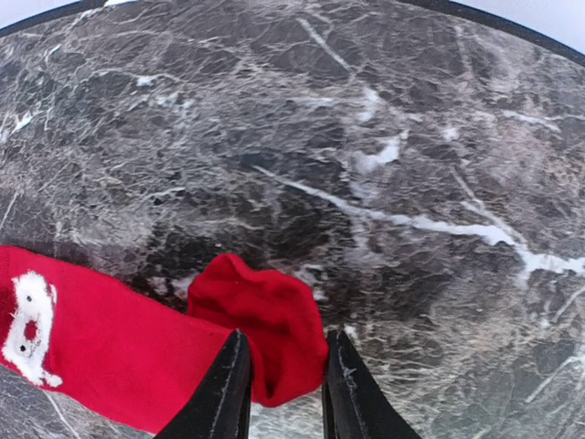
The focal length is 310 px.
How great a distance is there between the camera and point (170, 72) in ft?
0.478

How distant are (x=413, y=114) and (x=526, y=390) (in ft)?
0.532

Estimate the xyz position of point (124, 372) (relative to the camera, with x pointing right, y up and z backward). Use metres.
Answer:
(-0.074, -0.071, -0.121)

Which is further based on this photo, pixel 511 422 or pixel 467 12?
pixel 467 12

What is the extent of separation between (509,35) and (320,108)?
0.147 m

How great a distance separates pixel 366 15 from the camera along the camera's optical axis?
0.146m

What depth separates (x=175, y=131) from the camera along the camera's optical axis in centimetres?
14.2

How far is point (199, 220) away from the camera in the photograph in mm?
136

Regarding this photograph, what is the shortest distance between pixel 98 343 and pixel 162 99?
125 millimetres

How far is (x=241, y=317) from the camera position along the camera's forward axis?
0.386 feet

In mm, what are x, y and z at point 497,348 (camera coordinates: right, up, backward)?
(108, -65, -123)

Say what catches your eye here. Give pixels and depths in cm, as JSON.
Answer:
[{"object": "red sock", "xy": [101, 351], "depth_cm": 12.3}]

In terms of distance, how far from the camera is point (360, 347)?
5.00 inches

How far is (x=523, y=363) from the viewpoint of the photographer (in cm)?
12.1

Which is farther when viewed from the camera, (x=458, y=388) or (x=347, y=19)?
(x=347, y=19)

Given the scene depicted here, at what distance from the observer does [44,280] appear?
0.130 metres

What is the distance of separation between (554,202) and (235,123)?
17.8 cm
